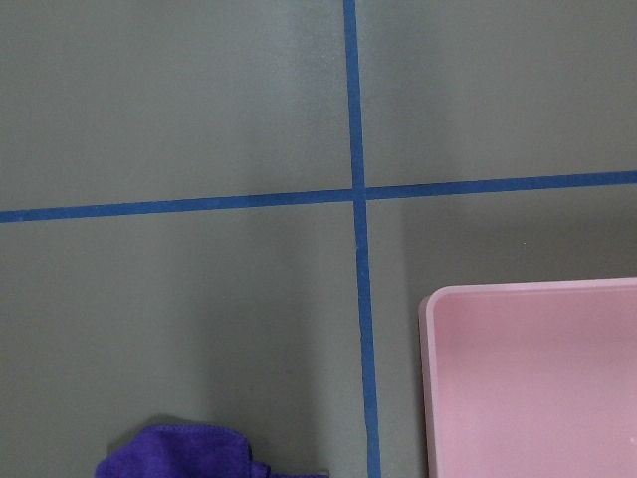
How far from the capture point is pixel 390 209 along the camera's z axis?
0.371 metres

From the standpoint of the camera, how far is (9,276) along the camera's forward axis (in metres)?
0.392

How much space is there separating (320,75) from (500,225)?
19.1 cm

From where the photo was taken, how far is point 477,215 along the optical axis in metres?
0.365

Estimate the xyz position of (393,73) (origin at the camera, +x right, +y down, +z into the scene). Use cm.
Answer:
(6.1, -13.6, 38.0)

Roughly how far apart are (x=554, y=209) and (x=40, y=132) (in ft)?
1.428

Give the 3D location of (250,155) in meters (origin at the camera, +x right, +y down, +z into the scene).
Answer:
(-0.058, -0.068, 0.384)

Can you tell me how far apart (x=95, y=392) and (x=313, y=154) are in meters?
0.266

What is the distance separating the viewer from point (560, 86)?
0.368 meters

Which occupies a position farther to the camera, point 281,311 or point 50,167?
point 50,167

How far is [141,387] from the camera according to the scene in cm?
37.5

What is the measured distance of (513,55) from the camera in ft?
1.225

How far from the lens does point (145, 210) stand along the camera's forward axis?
0.387 m

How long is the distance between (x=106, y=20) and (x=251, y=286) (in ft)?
0.878

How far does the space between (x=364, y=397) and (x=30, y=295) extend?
11.50 inches

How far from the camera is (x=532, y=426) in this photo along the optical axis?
34.4cm

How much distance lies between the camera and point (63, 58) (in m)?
0.404

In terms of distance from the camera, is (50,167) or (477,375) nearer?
(477,375)

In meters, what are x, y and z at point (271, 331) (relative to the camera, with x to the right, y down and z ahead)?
(-0.039, 0.075, 0.371)

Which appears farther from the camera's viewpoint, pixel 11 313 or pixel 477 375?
pixel 11 313

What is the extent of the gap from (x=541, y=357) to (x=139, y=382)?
317 mm
